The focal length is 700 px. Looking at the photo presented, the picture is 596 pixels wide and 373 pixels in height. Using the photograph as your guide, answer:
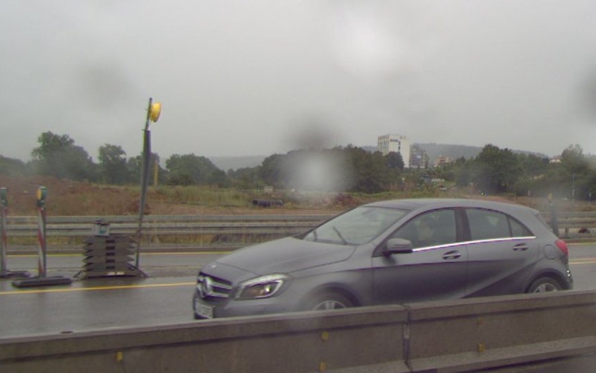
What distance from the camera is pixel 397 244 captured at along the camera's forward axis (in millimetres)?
6552

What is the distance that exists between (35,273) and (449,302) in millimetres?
7800

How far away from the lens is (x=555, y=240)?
24.6 feet

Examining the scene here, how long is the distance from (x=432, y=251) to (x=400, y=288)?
559 millimetres

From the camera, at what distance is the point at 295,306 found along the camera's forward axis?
6303mm

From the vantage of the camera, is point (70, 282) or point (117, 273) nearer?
point (70, 282)

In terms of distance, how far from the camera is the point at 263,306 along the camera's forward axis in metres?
6.61

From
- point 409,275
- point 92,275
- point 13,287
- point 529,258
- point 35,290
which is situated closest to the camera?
point 409,275

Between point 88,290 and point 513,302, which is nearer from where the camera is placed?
point 513,302

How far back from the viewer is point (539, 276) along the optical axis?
23.8ft

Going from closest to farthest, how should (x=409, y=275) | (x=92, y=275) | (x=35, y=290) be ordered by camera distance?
1. (x=409, y=275)
2. (x=35, y=290)
3. (x=92, y=275)

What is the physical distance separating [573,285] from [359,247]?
6.88 ft

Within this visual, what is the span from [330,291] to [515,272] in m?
2.21

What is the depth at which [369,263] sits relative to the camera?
253 inches

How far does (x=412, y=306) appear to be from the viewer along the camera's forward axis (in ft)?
18.4

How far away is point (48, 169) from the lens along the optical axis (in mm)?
80294

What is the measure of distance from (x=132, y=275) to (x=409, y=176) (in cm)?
1824

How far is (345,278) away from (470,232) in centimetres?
184

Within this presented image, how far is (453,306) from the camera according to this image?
570 cm

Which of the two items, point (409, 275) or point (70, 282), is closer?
point (409, 275)

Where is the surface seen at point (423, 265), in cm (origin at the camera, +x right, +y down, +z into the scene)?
(123, 73, 666)

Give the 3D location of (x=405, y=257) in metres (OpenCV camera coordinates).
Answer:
(1.05, 0.66, 6.64)

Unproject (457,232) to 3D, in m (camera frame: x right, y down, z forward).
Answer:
(1.75, 0.49, 7.49)
